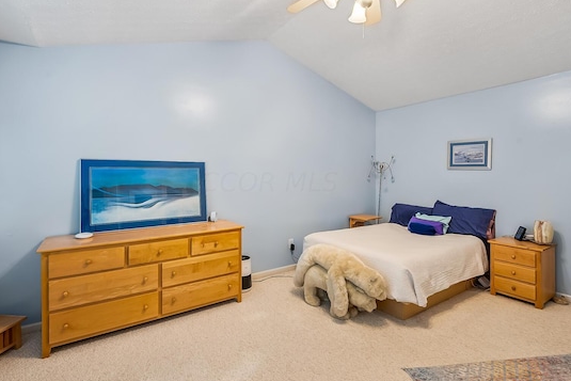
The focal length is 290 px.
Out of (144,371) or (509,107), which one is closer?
(144,371)

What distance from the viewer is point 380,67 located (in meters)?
3.74

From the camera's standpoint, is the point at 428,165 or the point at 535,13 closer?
the point at 535,13

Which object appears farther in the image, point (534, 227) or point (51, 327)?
point (534, 227)

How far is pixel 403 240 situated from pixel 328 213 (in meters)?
1.29

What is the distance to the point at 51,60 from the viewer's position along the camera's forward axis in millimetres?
2350

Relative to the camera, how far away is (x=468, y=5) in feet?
8.36

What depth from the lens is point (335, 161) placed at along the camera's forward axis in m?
4.51

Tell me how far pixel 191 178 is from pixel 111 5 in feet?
5.51

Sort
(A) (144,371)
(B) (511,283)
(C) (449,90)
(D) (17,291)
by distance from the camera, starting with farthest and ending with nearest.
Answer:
(C) (449,90), (B) (511,283), (D) (17,291), (A) (144,371)

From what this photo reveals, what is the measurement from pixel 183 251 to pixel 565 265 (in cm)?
391

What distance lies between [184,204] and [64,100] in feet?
4.69

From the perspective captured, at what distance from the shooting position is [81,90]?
8.17 feet

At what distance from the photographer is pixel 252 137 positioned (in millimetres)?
3603

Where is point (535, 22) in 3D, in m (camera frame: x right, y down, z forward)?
(2.18, -1.48, 2.61)

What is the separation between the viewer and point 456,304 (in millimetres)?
3120

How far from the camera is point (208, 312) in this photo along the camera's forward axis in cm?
280

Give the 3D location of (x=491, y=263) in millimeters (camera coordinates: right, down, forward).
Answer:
(2261, 793, 3357)

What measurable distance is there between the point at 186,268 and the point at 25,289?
4.34 ft

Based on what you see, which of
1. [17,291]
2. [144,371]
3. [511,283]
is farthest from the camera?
[511,283]

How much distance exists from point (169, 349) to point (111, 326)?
1.72ft

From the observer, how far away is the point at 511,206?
11.8 ft

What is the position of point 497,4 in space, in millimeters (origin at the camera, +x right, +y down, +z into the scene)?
(1786, -1576, 2495)
